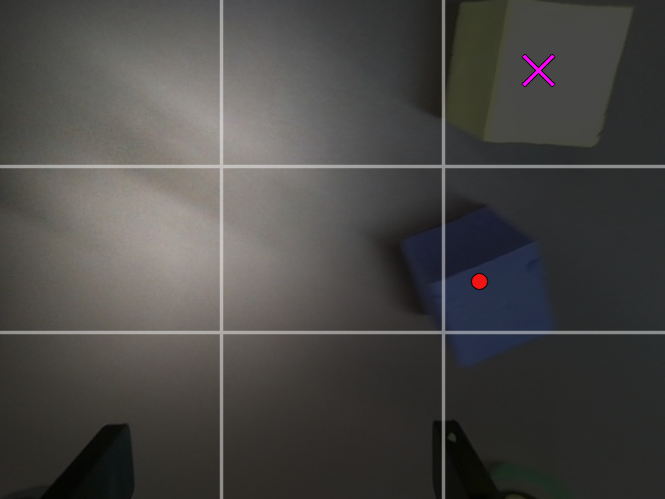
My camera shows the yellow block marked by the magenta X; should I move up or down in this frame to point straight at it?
up
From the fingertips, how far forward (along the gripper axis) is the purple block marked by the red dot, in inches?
4.5
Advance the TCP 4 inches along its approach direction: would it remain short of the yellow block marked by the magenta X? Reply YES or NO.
NO
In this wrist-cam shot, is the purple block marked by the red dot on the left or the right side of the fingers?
right
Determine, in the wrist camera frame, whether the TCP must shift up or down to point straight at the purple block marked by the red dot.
up
